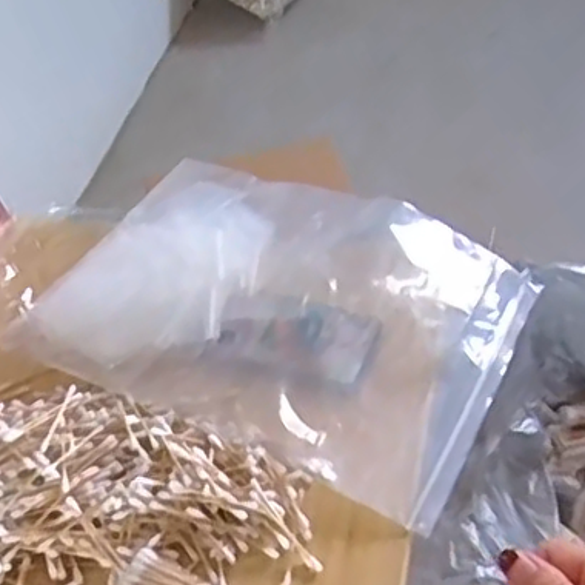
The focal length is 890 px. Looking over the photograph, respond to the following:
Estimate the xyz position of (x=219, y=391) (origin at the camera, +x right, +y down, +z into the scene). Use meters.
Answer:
(-0.058, 0.079, 0.722)

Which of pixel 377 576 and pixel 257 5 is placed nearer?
pixel 377 576

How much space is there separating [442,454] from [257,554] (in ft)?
0.495

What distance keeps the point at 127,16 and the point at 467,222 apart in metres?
1.045

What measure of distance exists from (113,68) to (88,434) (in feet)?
5.134

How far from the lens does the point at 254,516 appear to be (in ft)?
2.057

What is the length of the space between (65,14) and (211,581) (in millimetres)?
1712

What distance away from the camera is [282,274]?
0.788m

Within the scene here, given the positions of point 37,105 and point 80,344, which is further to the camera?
point 37,105

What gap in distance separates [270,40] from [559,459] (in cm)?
146.8

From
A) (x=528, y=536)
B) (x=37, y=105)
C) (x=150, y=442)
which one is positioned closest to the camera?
(x=150, y=442)

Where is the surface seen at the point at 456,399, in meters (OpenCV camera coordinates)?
(0.129, 0.084, 0.696)

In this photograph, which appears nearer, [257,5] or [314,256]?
[314,256]

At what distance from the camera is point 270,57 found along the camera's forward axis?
2.247m

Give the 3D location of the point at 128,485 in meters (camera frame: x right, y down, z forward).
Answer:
(-0.115, 0.136, 0.645)

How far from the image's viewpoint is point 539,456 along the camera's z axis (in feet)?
3.585

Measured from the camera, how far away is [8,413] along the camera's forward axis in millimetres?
701

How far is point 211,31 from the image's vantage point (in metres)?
2.182

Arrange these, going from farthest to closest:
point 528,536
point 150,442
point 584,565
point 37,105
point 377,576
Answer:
point 37,105, point 528,536, point 150,442, point 377,576, point 584,565

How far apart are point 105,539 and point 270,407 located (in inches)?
5.96

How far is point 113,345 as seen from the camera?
738 mm

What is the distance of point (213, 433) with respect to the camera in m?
0.671

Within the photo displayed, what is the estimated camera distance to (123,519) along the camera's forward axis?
2.089ft
